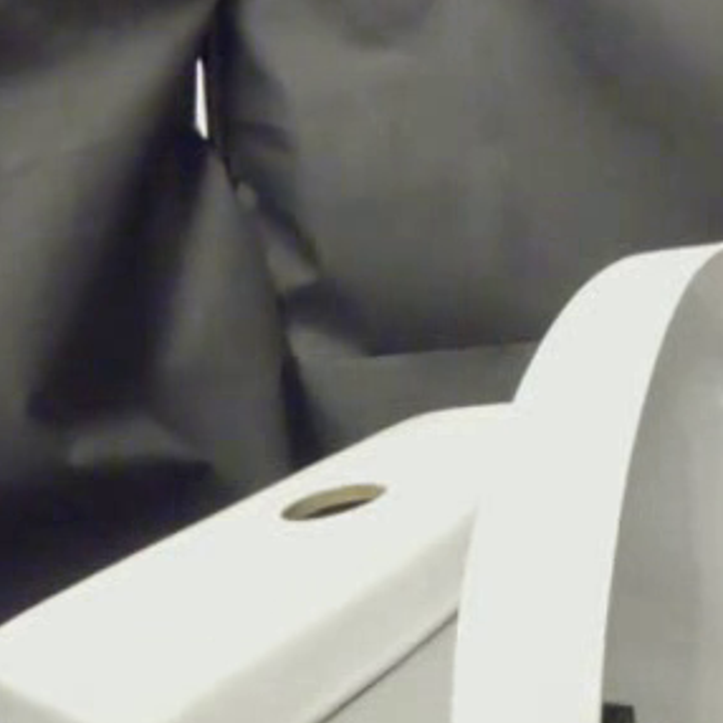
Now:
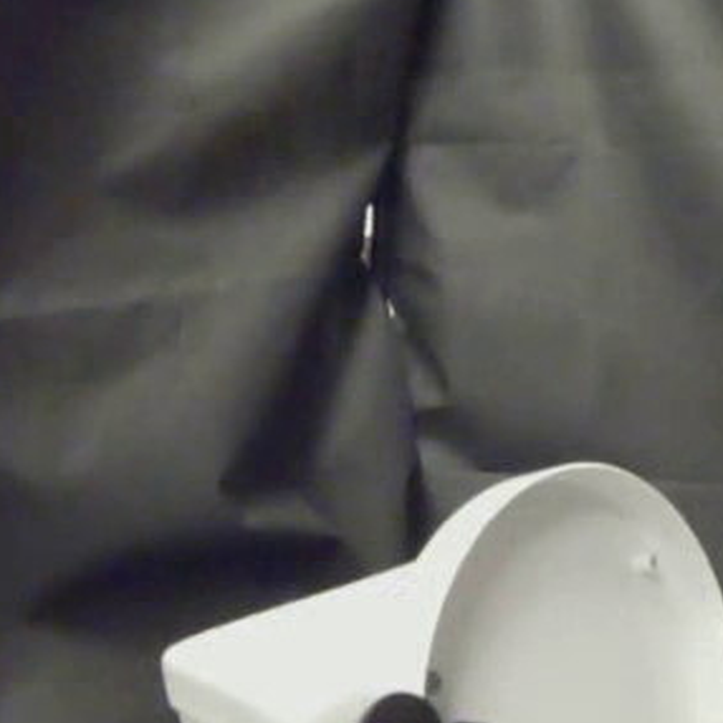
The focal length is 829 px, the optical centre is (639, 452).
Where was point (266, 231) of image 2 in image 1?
[66, 99]
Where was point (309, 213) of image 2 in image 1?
[120, 74]
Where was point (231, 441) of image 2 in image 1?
[38, 355]
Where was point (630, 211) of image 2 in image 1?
[513, 31]
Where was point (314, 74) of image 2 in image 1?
out of view
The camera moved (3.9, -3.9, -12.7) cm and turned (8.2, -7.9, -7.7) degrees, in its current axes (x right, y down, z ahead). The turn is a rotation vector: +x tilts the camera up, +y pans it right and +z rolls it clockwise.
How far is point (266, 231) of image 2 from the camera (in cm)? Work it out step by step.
Same point in image 1: (66, 99)
Lens distortion: too large to triangulate
Depth ~ 60.4 cm
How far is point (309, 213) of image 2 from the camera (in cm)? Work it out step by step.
Same point in image 1: (120, 74)
Lens distortion: too large to triangulate
Depth ~ 64.4 cm
